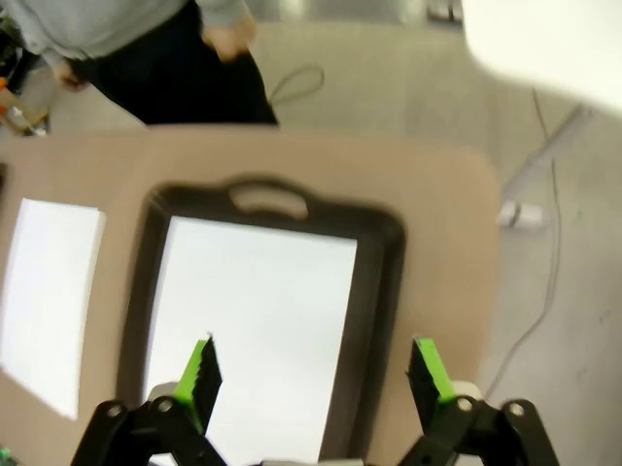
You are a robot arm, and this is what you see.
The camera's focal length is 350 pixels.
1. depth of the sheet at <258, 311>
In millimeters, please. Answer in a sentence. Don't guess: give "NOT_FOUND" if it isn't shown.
From where the picture was taken, the sheet at <258, 311> is about 353mm away.
